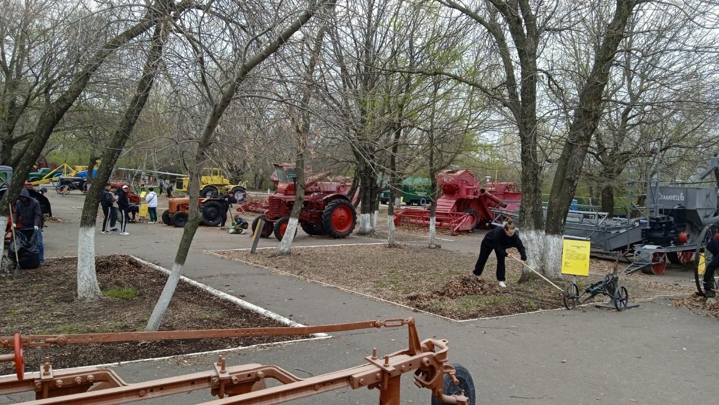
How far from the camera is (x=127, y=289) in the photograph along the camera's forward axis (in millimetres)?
8734

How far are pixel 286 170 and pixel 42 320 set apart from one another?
12.2m

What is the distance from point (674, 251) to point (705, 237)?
2206 mm

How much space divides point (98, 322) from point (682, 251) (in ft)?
51.9

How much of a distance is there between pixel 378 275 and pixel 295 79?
5798 mm

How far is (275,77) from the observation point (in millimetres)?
6566

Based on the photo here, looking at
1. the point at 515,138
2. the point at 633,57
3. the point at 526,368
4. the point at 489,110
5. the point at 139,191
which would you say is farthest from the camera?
the point at 139,191

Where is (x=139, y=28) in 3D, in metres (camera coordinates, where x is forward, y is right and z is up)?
(6.91, -2.90, 2.30)

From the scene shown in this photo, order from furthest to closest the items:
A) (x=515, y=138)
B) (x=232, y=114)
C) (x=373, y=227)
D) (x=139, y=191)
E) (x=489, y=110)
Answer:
(x=139, y=191), (x=373, y=227), (x=515, y=138), (x=489, y=110), (x=232, y=114)

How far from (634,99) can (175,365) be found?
11010mm

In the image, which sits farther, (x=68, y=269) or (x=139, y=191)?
(x=139, y=191)

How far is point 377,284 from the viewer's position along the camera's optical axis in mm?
10344

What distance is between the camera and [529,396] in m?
4.79

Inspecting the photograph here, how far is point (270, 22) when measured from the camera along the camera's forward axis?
611 cm

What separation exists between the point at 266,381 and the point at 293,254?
30.3 ft

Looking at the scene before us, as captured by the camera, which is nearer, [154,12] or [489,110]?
[154,12]

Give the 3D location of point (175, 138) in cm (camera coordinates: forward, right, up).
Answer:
(729, -257, 89)

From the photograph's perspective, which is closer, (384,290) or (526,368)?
(526,368)

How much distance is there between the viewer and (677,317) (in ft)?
27.6

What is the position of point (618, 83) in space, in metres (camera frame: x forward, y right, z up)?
(12.33, 6.09, 2.79)

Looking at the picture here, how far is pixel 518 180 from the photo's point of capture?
3472 cm

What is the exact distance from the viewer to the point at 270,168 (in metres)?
15.4

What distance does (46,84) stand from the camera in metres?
10.6
